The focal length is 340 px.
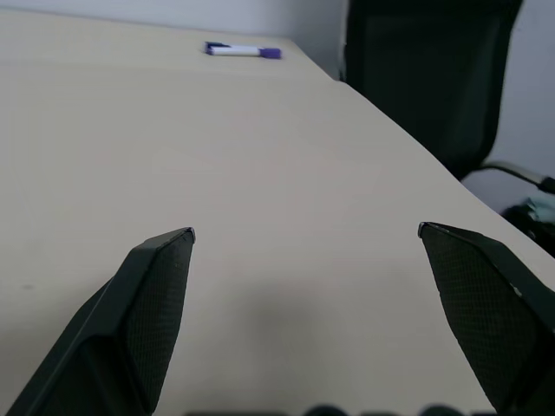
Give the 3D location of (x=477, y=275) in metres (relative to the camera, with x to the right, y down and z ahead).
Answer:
(0.046, 0.015, 0.076)

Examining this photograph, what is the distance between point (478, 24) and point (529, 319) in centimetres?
90.3

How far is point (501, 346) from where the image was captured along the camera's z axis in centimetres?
6.9

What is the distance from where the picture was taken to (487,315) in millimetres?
72

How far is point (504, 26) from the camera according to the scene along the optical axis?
2.447 feet

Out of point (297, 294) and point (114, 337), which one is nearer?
point (114, 337)

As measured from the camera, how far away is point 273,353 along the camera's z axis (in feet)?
0.40

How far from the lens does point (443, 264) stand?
0.300 feet

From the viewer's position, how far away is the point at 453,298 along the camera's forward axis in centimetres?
8.6

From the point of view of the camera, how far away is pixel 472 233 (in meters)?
0.08

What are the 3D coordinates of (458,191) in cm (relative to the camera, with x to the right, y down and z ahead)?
(14.6, -1.3, 26.7)

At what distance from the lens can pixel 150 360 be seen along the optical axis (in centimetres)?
7.0

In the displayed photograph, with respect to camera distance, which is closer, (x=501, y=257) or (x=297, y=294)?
(x=501, y=257)

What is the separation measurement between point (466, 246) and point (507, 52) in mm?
933

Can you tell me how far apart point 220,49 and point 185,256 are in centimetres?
48.4

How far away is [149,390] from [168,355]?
0.042ft

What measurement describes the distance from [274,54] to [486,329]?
1.845 feet

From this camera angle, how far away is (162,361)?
0.251 feet

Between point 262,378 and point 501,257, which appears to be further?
point 262,378

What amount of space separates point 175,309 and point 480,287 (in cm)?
7.2

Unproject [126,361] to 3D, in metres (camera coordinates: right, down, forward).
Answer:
(-0.027, 0.028, 0.062)
